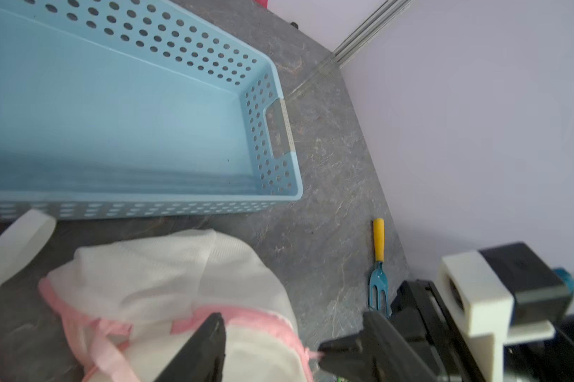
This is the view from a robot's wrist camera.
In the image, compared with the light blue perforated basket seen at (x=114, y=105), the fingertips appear lower.
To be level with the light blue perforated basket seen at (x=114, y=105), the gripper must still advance 21.1 cm.
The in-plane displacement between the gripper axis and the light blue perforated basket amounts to 19.3 cm left and 4.6 cm up.
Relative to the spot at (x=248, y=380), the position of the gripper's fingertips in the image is higher.
